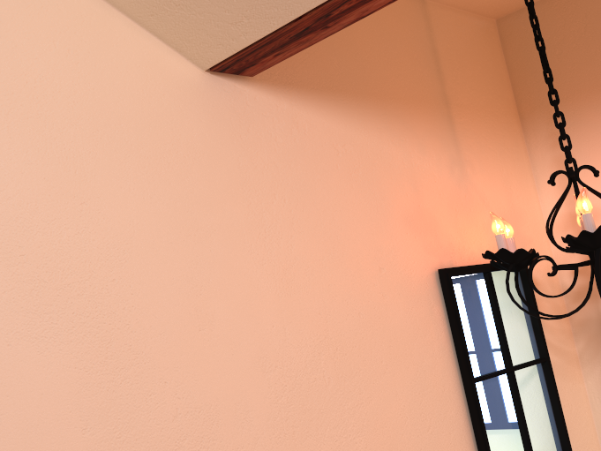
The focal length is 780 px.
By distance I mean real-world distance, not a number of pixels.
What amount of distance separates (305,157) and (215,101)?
28 cm

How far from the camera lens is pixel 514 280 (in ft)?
7.38

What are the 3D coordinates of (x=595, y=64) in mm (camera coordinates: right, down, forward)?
(957, -521, 2503)

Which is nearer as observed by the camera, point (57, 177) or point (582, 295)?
point (57, 177)

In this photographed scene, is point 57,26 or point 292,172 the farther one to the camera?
point 292,172

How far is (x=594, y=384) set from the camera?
8.34 feet

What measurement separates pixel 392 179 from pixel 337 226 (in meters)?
0.28

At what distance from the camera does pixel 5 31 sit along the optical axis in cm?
148

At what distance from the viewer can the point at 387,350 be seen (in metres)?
1.96

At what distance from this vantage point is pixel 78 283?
145 centimetres

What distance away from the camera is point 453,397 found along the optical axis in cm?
210

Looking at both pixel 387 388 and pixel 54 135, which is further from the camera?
pixel 387 388

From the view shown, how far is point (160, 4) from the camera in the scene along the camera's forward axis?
163cm

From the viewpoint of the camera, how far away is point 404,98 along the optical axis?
7.48ft

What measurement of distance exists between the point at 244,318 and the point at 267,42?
59 centimetres

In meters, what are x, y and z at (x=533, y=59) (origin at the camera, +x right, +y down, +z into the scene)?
(0.80, -0.57, 2.67)

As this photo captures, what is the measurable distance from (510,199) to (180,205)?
4.23 feet

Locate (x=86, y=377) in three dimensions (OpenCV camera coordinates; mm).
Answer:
(-383, 272, 1419)

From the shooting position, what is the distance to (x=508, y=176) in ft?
8.39

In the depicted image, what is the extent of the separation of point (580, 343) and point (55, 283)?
1813 mm

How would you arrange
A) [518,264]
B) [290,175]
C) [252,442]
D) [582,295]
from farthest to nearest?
[582,295], [518,264], [290,175], [252,442]

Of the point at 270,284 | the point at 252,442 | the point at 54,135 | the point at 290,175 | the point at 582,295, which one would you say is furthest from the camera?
the point at 582,295

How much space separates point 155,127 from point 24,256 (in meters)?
0.41
